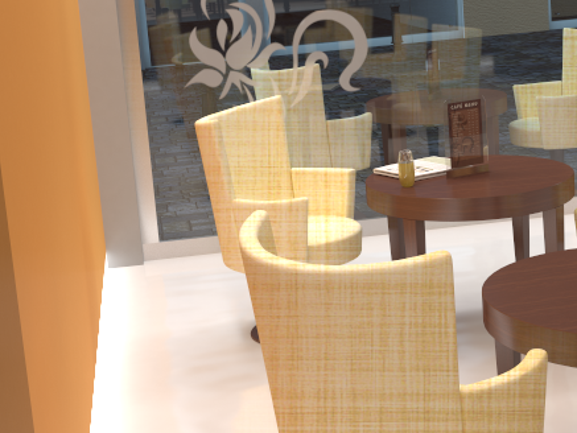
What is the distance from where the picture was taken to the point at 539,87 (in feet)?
22.2

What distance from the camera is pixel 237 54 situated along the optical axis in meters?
6.50

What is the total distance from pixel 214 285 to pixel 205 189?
0.77m

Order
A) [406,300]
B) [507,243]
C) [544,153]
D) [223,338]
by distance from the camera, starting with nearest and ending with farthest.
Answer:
[406,300] → [223,338] → [507,243] → [544,153]

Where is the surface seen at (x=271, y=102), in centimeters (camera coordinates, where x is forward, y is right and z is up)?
(540, -8, 53)

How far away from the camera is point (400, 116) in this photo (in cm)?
670

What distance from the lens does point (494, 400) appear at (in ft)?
8.94

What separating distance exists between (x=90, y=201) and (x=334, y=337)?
305cm

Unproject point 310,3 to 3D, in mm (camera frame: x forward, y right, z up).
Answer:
(6495, 125, 1191)

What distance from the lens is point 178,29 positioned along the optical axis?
6.43m

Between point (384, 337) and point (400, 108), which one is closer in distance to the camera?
point (384, 337)

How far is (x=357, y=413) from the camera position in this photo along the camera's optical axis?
2716 mm

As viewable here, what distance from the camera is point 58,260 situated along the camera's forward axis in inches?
139

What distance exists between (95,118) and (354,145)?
1476mm

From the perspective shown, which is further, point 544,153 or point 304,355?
point 544,153

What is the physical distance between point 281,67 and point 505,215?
7.58ft

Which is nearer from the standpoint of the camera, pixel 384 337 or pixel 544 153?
pixel 384 337

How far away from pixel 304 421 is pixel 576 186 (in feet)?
14.7

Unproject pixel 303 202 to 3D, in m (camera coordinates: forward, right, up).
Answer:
(4.79, 0.06, 0.06)

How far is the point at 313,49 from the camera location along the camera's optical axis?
6.55 m

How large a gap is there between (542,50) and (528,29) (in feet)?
0.48

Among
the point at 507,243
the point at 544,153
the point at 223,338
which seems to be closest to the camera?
the point at 223,338

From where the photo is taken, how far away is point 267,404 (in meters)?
4.47
